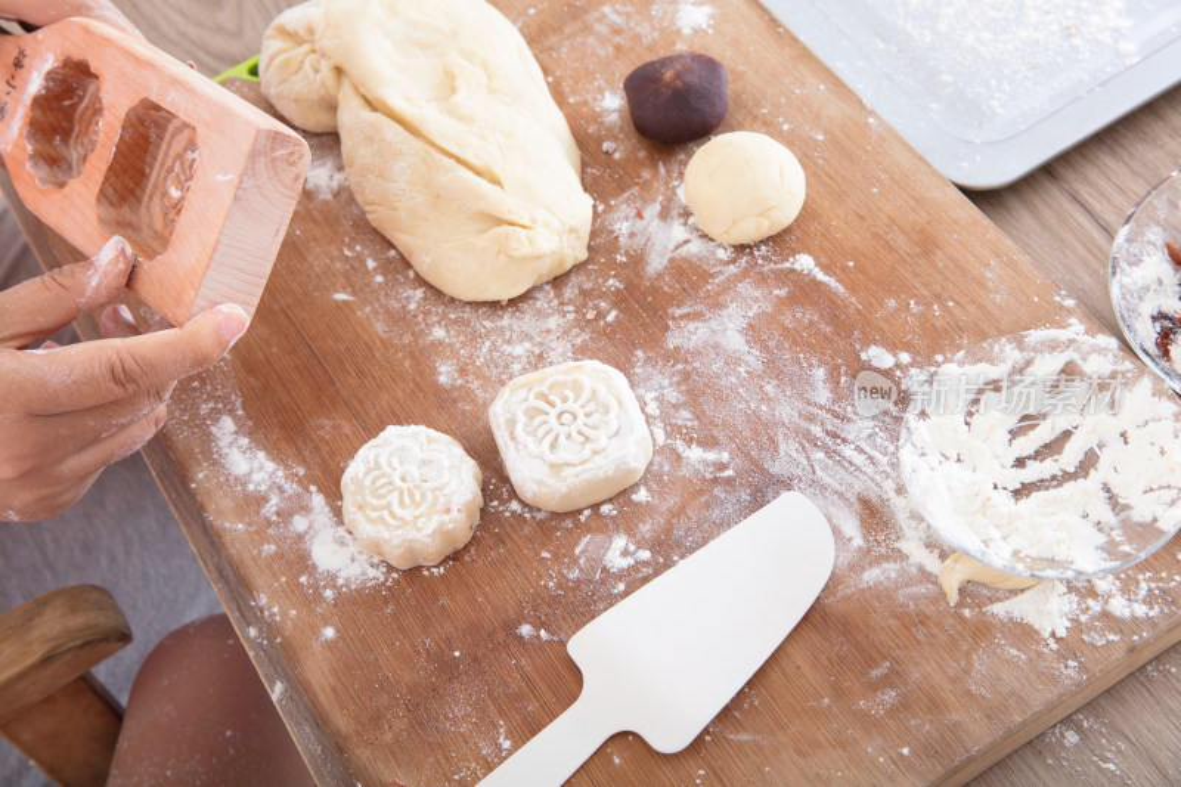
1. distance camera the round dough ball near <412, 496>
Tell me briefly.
Roughly 44.0 cm.
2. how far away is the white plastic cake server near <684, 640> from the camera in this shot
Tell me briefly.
Close to 41.9 cm.
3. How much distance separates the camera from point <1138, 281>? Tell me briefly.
That's 47.7 cm.
